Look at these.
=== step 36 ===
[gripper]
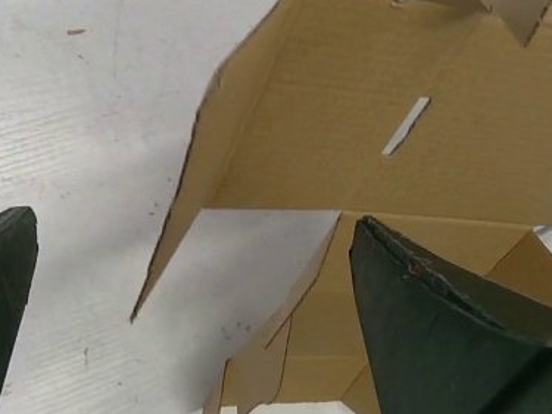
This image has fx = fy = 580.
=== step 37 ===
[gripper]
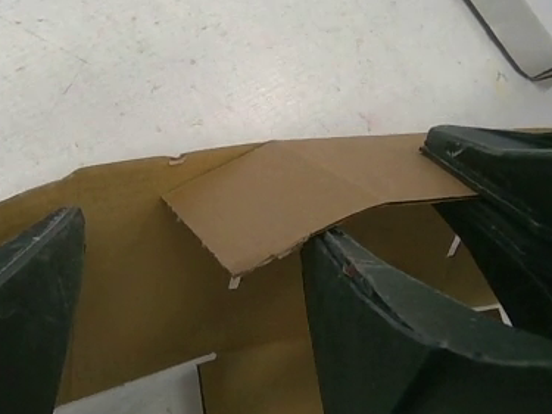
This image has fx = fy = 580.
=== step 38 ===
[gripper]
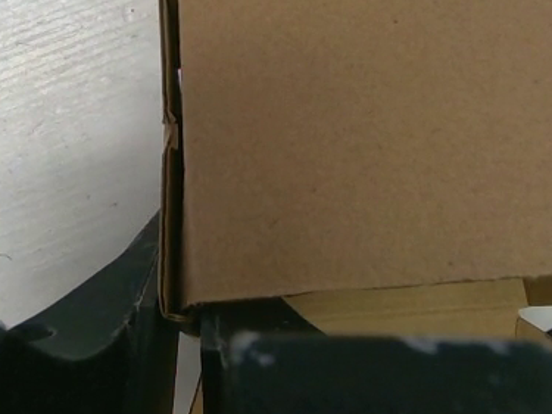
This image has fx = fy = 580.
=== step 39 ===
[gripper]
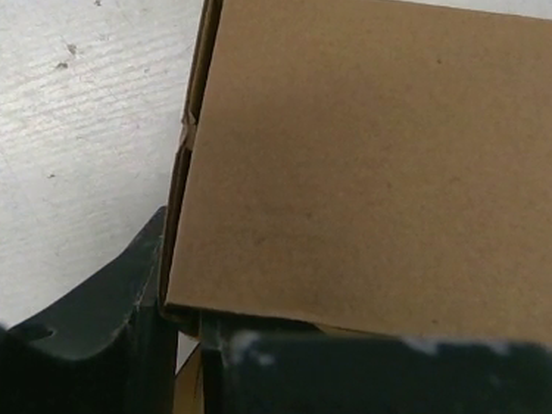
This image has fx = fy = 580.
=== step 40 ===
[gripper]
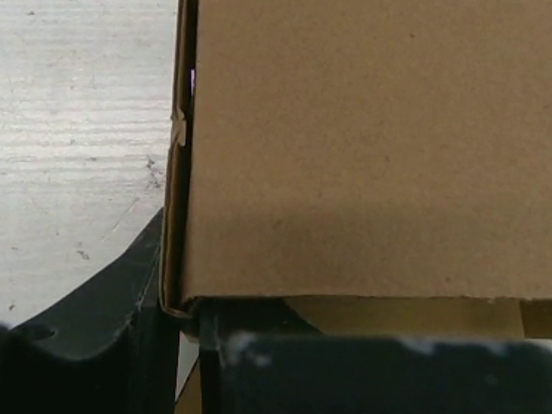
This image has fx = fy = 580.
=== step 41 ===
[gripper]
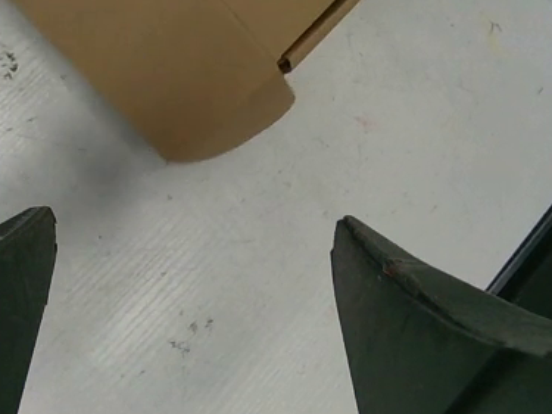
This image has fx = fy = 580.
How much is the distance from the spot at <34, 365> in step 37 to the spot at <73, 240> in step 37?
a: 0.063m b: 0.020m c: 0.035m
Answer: c
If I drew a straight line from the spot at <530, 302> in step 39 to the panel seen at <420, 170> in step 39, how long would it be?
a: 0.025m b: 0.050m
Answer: a
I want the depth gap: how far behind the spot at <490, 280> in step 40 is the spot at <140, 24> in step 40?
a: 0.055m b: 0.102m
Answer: b
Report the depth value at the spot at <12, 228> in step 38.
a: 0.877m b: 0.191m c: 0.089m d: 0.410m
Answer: b
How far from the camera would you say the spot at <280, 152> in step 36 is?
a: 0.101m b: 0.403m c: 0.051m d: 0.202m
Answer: d
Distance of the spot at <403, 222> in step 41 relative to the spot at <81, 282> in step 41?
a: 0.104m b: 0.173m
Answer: b
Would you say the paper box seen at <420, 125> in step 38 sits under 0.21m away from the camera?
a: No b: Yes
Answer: b
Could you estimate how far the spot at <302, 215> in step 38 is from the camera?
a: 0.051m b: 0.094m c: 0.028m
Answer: b
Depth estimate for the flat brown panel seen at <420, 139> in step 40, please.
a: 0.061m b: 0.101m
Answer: b
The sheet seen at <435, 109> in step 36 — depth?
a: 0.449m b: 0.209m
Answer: b
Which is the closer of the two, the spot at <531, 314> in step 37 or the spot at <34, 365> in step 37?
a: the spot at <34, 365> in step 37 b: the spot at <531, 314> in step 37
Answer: a
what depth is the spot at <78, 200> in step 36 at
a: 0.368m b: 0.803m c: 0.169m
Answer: a
